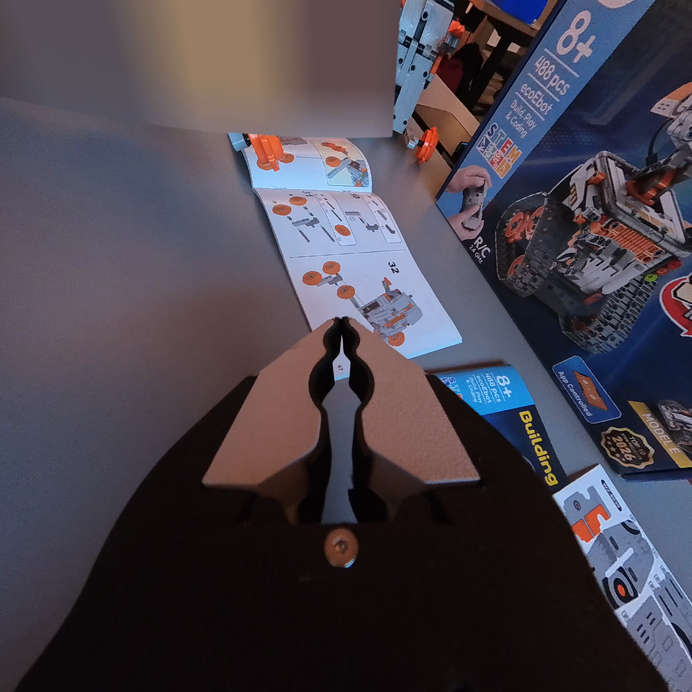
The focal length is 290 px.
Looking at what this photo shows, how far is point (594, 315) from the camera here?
22.0 centimetres

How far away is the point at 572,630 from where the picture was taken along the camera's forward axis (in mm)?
41

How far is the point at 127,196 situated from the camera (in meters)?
0.205

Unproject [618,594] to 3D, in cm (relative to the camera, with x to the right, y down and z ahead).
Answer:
(16.8, 15.3, 17.9)

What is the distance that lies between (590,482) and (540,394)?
0.226ft

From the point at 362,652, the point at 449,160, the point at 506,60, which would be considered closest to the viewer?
the point at 362,652

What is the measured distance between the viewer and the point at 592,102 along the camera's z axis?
0.659 ft

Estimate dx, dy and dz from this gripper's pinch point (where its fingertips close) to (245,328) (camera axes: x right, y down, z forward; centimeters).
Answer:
(-6.2, 0.2, 3.3)

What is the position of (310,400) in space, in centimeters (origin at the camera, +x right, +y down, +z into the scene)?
(-1.0, 1.6, 8.6)

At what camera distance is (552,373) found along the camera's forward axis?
257 millimetres

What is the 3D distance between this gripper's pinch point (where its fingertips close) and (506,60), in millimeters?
3165

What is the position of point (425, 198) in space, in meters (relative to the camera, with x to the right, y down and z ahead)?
(0.094, -0.173, 0.340)

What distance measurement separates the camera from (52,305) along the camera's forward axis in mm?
155

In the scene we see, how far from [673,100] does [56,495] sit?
1.235 feet

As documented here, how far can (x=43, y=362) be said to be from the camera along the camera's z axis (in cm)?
14.2

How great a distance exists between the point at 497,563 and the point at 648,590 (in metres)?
0.251

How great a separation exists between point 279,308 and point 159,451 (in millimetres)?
108

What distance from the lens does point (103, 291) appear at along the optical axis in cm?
16.8

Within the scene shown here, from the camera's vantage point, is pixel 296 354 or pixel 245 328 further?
pixel 245 328

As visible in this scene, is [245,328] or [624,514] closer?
[245,328]

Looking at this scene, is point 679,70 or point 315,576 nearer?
point 315,576

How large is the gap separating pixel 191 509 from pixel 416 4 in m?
0.468

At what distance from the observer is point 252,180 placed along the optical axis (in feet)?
0.814

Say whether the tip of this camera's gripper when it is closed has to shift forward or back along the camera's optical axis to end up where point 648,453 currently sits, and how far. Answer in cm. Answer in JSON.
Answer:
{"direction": "forward", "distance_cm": 5.3}

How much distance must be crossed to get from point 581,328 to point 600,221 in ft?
0.257

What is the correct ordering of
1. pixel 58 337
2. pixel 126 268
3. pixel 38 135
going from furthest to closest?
pixel 38 135 > pixel 126 268 > pixel 58 337

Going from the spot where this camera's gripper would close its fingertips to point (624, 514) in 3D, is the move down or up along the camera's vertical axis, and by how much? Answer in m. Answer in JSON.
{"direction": "down", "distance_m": 0.135}
